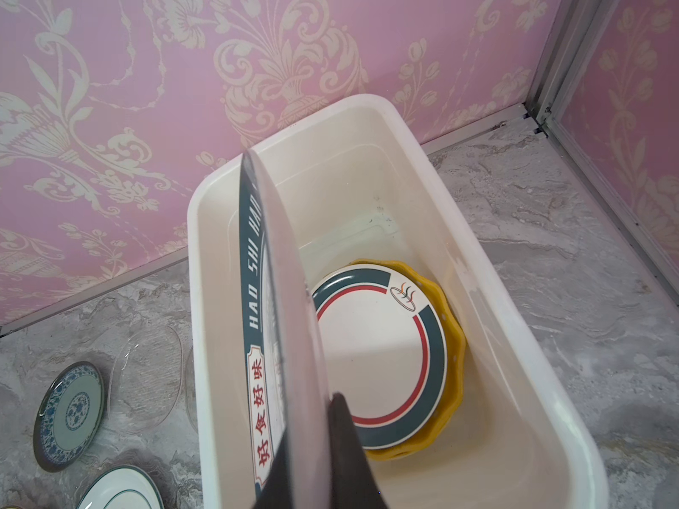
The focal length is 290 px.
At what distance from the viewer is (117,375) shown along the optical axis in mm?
460

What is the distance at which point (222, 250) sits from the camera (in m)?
0.30

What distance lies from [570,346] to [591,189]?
219mm

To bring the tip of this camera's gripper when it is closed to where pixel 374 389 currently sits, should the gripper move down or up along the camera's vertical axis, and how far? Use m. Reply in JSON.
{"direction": "down", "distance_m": 0.089}

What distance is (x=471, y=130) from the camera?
1.467 ft

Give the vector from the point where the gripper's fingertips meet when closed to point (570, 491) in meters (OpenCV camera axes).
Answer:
(0.119, 0.058, 0.055)

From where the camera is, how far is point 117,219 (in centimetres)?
43.3

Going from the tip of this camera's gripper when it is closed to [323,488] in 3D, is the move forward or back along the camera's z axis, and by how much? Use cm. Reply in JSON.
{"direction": "back", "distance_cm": 3.1}

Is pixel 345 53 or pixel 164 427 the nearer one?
pixel 345 53

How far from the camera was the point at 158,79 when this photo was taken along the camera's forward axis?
282mm

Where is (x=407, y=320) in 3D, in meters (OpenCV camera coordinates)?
(0.074, 0.069, 0.327)

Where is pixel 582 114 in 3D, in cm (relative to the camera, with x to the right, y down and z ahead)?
(32.1, -17.4, 40.8)

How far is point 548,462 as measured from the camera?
17.6cm

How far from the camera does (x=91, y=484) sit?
387 millimetres

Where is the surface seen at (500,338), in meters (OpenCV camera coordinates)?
(0.101, 0.050, 0.192)

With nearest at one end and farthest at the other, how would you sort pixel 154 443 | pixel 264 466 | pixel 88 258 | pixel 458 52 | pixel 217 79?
pixel 264 466, pixel 217 79, pixel 458 52, pixel 154 443, pixel 88 258

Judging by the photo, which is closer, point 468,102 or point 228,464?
point 228,464

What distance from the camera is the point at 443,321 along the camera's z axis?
12.19 inches

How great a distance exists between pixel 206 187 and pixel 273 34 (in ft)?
0.53

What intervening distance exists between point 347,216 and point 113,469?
0.48 metres

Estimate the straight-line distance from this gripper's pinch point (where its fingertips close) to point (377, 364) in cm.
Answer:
24.7

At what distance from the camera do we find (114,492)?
38.5cm

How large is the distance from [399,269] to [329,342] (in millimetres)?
118

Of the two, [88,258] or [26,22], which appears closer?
[26,22]

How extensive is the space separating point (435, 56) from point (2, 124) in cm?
49.0

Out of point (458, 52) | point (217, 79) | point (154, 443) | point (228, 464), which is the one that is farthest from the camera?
point (154, 443)

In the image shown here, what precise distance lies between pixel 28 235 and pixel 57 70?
11.97 inches
